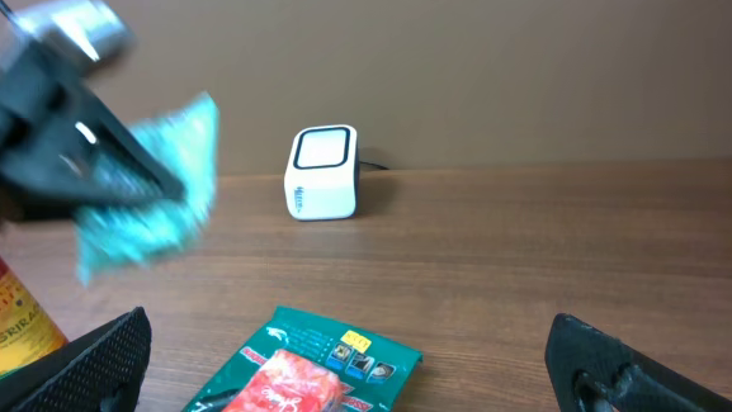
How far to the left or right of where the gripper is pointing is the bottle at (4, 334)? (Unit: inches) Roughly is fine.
Roughly 9 inches left for the bottle at (4, 334).
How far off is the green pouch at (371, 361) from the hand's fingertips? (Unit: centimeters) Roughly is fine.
The gap is 22 centimeters.
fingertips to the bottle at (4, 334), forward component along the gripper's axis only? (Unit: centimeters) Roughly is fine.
Roughly 13 centimeters.
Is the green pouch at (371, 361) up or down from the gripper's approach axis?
Move the gripper down.
